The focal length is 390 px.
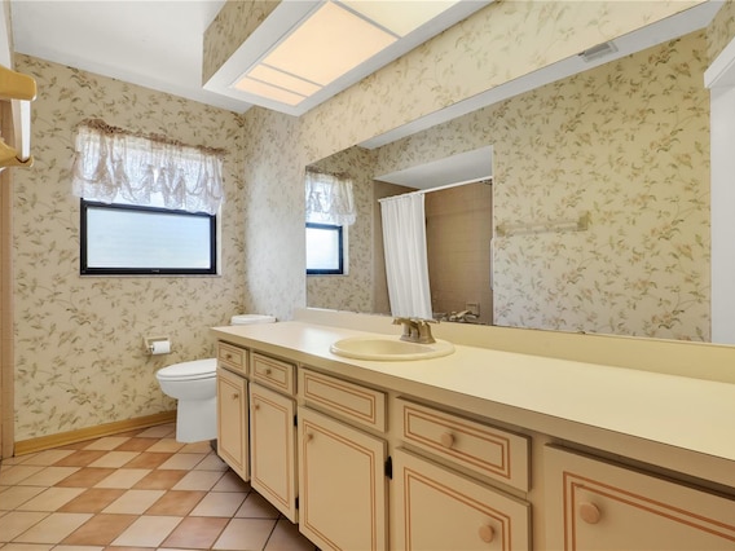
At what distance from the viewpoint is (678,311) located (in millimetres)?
1044

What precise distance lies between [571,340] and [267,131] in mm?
2658

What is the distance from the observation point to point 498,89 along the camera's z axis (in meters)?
1.49

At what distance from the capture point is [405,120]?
187 centimetres

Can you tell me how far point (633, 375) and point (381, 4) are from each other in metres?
1.58

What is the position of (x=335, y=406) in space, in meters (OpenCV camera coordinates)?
(-0.11, 0.44, 1.31)

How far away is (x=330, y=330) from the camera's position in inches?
81.8

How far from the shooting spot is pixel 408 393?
3.43 feet

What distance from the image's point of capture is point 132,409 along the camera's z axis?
2897 mm

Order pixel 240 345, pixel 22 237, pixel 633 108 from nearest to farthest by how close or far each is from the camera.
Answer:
1. pixel 633 108
2. pixel 240 345
3. pixel 22 237

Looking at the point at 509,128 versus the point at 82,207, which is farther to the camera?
the point at 82,207

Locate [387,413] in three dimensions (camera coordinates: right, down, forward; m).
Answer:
(0.06, 0.41, 1.14)

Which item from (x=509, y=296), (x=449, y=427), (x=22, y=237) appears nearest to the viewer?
(x=449, y=427)

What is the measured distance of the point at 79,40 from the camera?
2.42 meters

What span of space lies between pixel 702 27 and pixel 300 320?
2246 millimetres

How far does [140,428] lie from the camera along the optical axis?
2.90 meters

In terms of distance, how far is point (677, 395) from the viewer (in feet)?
2.79

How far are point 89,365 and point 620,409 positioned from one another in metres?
3.14

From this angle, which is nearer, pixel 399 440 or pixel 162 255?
pixel 399 440

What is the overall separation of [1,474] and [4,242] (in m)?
1.32

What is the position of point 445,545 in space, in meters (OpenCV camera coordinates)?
(0.20, 0.68, 0.97)

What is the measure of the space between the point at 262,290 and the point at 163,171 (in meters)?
1.14

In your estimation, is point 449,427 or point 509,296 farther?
point 509,296
